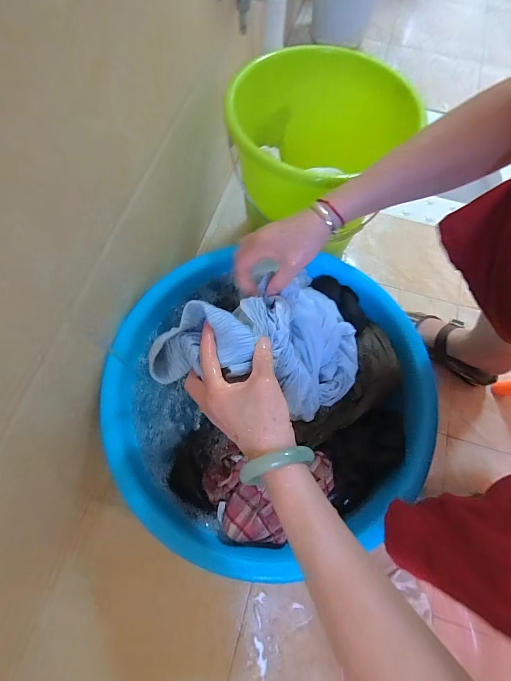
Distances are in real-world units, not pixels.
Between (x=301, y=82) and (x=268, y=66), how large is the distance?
73 mm

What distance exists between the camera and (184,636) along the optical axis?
0.515 m

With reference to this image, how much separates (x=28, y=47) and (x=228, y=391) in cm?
32.3

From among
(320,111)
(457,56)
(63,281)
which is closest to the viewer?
(63,281)

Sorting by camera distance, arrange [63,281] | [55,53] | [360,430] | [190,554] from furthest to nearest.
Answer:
[360,430] → [190,554] → [63,281] → [55,53]

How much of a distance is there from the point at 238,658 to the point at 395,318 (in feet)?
1.972

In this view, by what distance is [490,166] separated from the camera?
32.7cm

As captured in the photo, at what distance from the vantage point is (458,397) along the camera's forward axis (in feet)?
2.106

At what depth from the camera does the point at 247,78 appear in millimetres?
547

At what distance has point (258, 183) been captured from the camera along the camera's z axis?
494 mm

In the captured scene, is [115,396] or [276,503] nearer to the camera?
[276,503]

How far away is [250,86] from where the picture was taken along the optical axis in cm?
56.0

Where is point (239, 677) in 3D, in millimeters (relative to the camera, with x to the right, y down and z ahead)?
(-24, 522, 487)

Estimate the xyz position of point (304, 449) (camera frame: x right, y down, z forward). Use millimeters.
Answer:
(42, 92, 266)

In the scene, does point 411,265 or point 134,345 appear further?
point 411,265

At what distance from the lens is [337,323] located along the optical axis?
1.597 ft

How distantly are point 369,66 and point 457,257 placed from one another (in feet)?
1.390

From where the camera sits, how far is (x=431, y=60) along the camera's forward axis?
1.016 meters

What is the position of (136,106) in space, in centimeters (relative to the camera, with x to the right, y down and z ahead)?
(-14.3, -27.9, 37.6)

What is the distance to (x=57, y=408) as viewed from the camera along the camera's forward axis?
413 millimetres

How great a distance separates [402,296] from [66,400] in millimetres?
685

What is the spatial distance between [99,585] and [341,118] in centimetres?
98.3

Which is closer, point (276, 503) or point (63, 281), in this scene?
point (276, 503)
